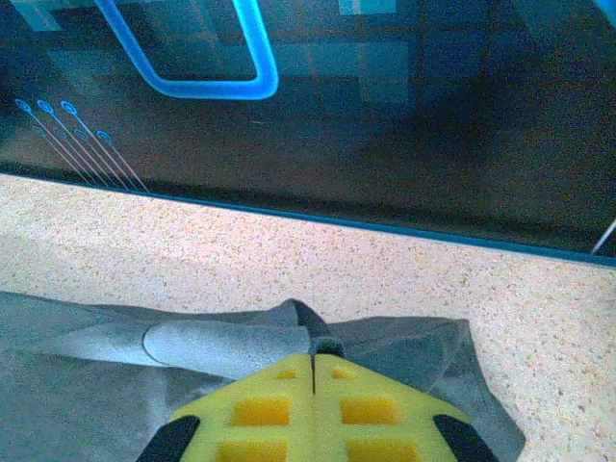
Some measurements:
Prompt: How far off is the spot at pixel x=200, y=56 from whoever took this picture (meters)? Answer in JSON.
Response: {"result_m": 0.286}

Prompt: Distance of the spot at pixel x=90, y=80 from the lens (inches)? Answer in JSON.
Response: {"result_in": 13.8}

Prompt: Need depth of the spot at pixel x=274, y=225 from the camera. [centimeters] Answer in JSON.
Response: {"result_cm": 41.0}

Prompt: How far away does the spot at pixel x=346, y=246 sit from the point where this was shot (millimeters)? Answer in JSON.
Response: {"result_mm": 376}

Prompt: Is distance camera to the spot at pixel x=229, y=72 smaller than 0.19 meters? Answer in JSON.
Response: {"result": false}

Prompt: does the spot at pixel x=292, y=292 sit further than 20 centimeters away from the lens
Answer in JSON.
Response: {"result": true}

